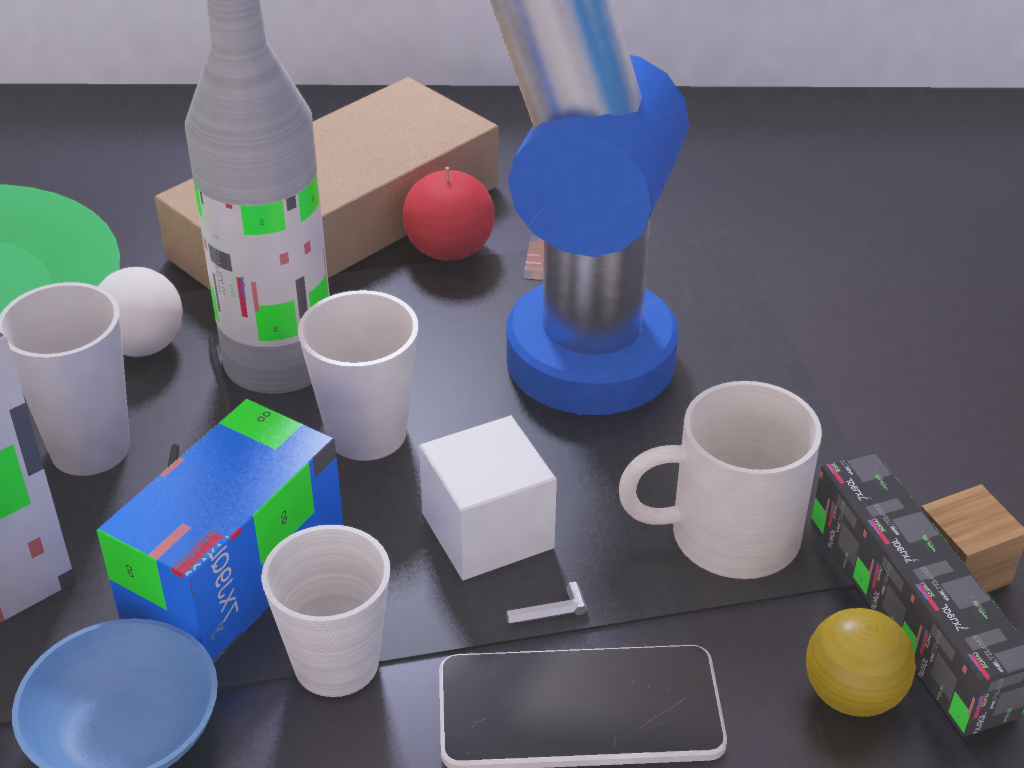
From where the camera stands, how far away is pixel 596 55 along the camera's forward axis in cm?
84.8

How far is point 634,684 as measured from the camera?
2.666ft

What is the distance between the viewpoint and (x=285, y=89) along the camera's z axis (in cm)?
88.2

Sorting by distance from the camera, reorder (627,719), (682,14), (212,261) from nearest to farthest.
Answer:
(627,719), (212,261), (682,14)

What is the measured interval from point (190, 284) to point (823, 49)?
576 millimetres

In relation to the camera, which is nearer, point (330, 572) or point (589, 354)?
point (330, 572)

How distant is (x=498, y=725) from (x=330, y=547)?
13.0 cm

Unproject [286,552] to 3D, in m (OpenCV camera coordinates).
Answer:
(-0.120, 0.089, 0.799)

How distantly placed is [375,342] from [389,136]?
24.1 centimetres

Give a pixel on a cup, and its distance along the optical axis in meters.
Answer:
[364,389], 0.901 meters

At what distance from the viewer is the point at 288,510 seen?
0.84m

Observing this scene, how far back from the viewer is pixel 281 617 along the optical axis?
0.77 metres

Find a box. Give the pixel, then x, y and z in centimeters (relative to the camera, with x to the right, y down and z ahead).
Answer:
(220,524), at (-15.6, 7.5, 80.4)

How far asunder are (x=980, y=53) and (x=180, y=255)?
696 mm

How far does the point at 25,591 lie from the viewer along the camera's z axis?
0.85 m

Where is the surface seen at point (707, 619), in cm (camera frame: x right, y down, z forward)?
(11.1, 13.4, 85.8)

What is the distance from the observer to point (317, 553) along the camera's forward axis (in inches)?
31.95

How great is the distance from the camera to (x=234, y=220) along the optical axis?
2.981 feet

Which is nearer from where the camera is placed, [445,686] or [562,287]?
[445,686]
